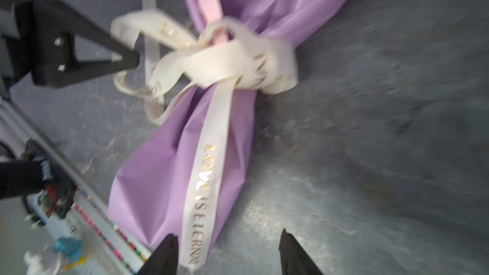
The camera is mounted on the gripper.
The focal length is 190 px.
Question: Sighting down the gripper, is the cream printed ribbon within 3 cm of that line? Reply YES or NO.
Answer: NO.

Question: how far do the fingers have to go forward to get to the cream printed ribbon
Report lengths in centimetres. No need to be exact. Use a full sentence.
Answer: The fingertips would come level with the cream printed ribbon after a forward move of 8 cm.

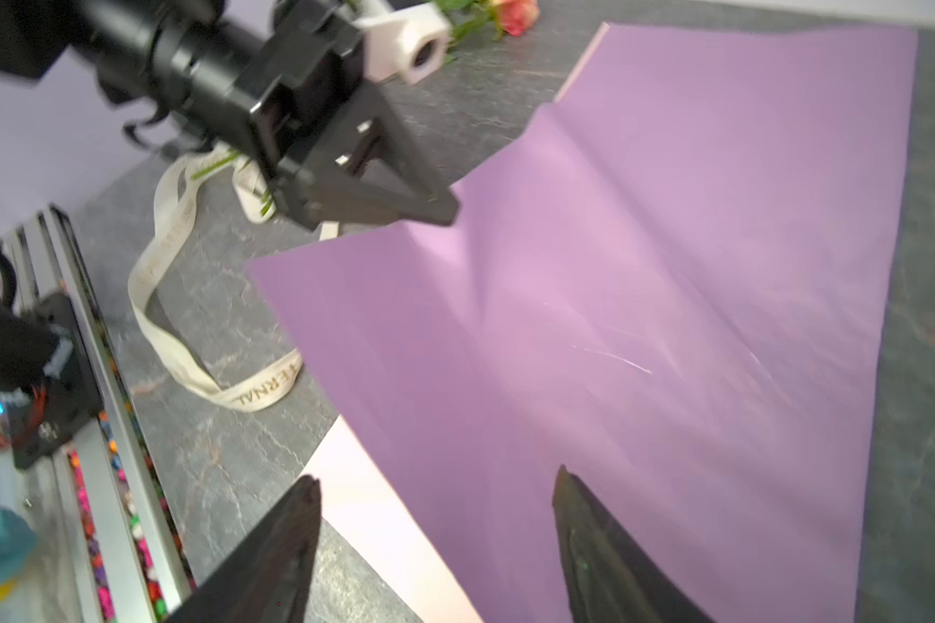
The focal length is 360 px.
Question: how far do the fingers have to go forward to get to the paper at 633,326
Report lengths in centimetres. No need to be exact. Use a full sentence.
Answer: The fingertips would come level with the paper at 633,326 after a forward move of 14 cm.

